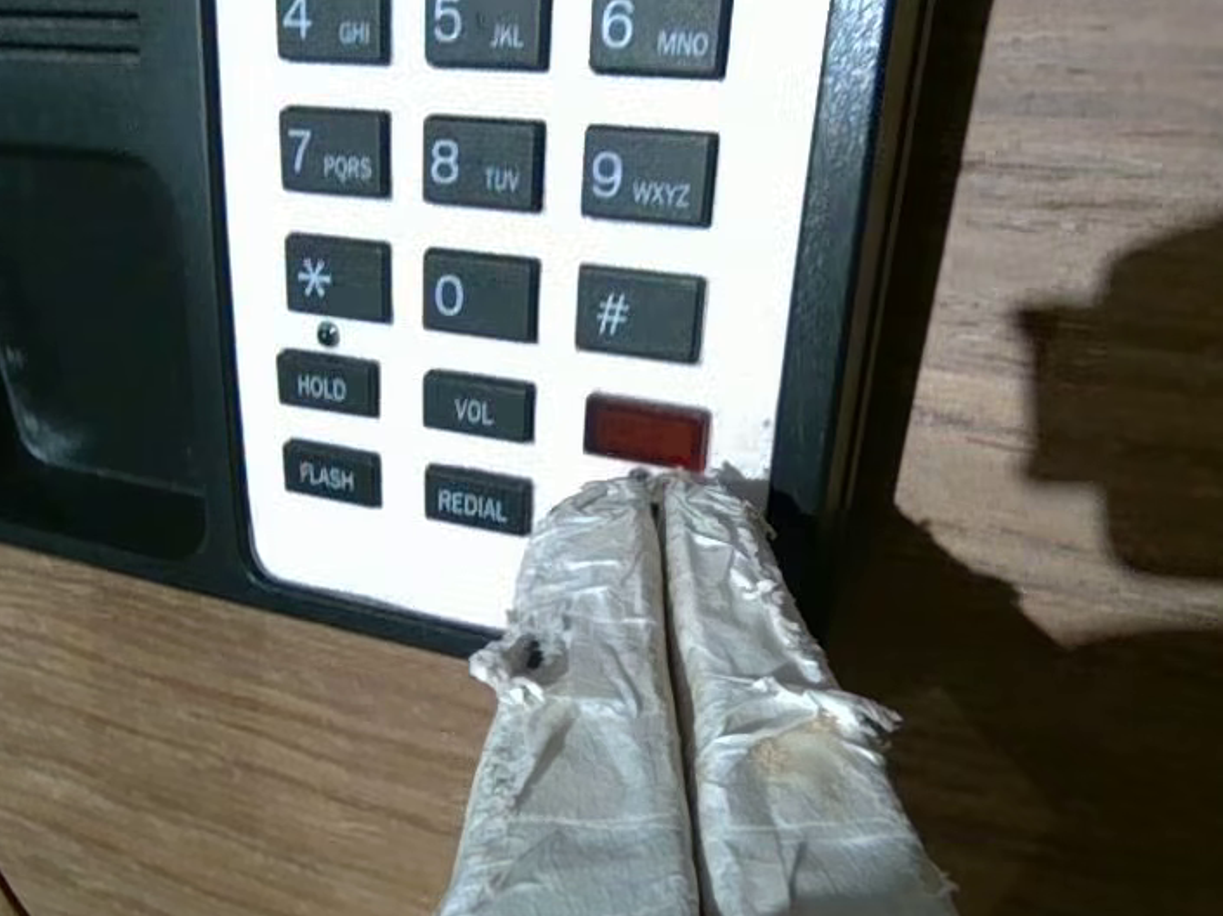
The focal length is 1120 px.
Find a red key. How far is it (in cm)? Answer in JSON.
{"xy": [647, 427], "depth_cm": 13.4}
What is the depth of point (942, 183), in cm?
14.8
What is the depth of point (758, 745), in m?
0.088
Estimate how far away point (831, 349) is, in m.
0.123
